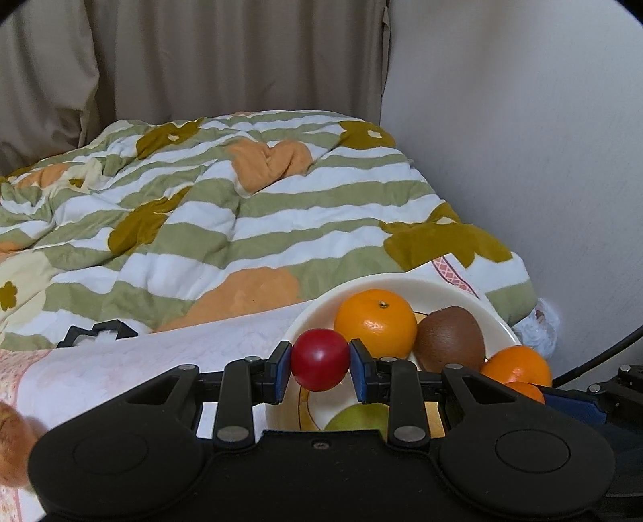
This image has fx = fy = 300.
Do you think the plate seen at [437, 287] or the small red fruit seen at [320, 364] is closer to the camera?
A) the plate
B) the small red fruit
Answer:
B
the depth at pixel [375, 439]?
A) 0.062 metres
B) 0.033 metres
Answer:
A
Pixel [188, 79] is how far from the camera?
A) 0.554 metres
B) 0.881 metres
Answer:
B
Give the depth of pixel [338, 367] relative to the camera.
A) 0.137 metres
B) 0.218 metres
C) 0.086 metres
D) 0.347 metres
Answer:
A
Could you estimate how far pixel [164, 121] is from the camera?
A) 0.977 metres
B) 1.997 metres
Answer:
A
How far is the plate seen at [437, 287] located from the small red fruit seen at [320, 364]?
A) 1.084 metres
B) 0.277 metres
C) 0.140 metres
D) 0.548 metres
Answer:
C
